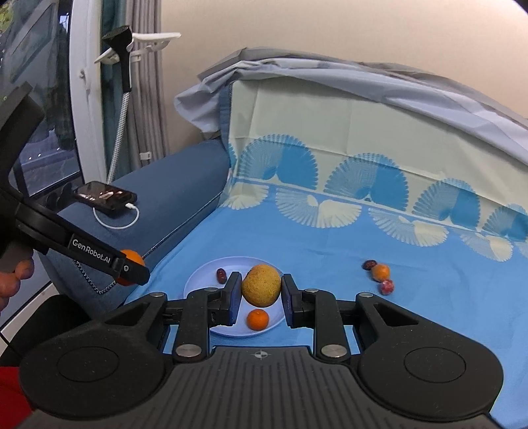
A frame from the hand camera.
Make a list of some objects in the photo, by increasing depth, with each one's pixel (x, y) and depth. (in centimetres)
black smartphone: [110, 200]; 41.6 cm
red fruit: [387, 287]; 43.1 cm
dark red date: [221, 274]; 47.1 cm
white plate: [205, 276]; 47.4 cm
red fruit: [368, 265]; 50.5 cm
white cable: [121, 122]; 73.7 cm
gray curtain: [146, 128]; 95.6 cm

